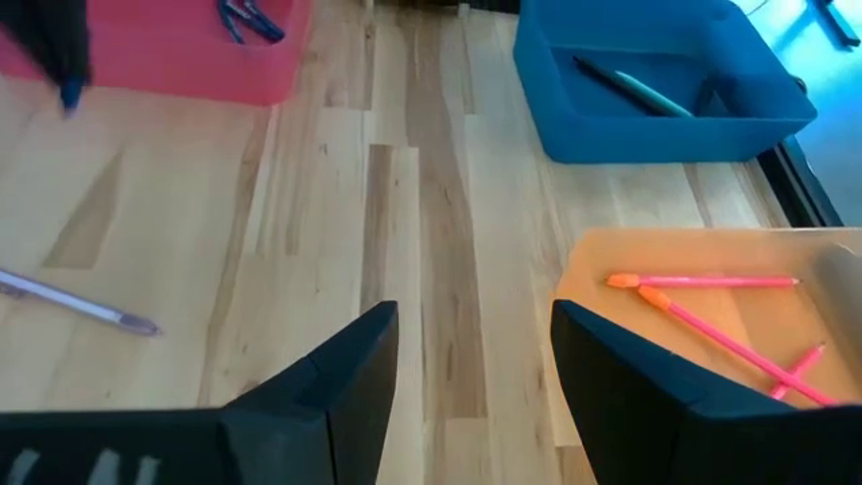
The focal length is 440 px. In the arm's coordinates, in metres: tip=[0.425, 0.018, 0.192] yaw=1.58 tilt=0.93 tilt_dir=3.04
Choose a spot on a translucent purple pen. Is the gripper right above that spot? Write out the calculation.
Translucent purple pen: at (16, 284)
Spot straight below the gripper: (411, 438)
Error right in the image ≈ -0.259 m
Error up in the image ≈ 0.083 m
Image right, in the arm's axes = (cos(yaw), sin(yaw)) = (cos(1.58), sin(1.58)) = (-0.009, 1.000)
Image up, in the arm's axes = (-sin(yaw), cos(yaw)) = (-1.000, -0.009)
Move = error right × image right + error up × image up = -0.259 × (-0.009, 1.000) + 0.083 × (-1.000, -0.009) = (-0.081, -0.260) m
Goal = tip + move = (0.425, 0.018) + (-0.081, -0.260) = (0.344, -0.242) m
Distance to move = √((-0.081)² + (-0.260)²) = 0.272 m
Lined up (within 0.02 m)? 0.272 ≥ 0.02, so no
